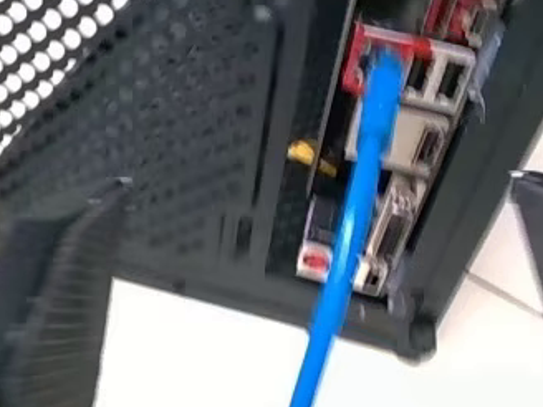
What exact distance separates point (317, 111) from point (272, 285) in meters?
0.08

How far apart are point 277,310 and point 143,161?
87 mm

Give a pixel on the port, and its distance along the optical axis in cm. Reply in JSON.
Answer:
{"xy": [366, 50], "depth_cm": 16.5}

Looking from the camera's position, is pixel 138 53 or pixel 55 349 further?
pixel 138 53

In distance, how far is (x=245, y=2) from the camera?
159 mm

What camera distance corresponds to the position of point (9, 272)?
0.234 feet

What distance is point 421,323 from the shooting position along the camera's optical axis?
0.809 feet

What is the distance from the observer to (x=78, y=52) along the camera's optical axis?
7.12 inches

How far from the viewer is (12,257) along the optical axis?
0.241ft

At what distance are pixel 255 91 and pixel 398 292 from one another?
0.10 metres

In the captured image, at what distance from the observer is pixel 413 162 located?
190mm

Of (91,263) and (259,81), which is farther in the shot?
(259,81)

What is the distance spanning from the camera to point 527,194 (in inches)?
4.03

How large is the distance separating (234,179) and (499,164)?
0.08m

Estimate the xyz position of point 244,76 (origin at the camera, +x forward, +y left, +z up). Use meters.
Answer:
(0.176, 0.008, 0.035)

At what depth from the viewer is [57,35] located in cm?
17.8

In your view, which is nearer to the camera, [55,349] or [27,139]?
[55,349]

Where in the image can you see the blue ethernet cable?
(351,239)

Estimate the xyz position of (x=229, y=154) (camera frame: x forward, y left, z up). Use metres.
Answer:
(0.199, 0.013, 0.015)
